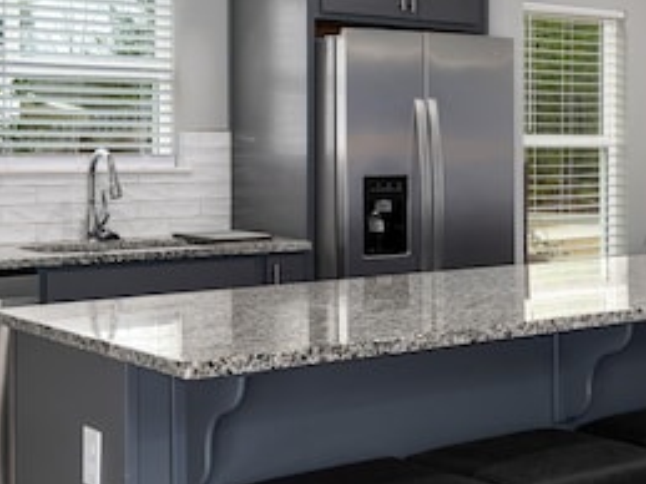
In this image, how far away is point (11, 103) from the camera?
484 centimetres

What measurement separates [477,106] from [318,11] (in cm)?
82

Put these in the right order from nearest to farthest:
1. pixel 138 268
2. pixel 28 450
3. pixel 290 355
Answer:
pixel 290 355 < pixel 28 450 < pixel 138 268

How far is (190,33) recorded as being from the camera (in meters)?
5.25

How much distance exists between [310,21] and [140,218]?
1.09 metres

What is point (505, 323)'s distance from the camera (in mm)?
2459

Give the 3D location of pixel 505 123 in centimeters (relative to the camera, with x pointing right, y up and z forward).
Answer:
(79, 51, 530)

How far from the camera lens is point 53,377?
256cm

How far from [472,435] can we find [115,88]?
2.77 meters

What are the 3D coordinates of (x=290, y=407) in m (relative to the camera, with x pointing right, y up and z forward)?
(-0.07, -0.34, 2.55)

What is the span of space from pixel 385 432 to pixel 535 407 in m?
0.46

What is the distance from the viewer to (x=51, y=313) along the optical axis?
8.63 ft

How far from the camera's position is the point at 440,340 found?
7.64 feet

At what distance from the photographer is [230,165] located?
5.40 m

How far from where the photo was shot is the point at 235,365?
6.78 feet

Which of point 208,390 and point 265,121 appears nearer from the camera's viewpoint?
point 208,390

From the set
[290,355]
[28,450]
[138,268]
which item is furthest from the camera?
[138,268]

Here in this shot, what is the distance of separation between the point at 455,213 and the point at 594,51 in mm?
2197

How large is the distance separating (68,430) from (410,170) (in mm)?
2732

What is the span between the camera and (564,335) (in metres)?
2.98

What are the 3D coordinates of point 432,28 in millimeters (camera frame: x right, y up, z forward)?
(477, 927, 5304)

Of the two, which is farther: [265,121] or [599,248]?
[599,248]

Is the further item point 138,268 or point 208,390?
point 138,268
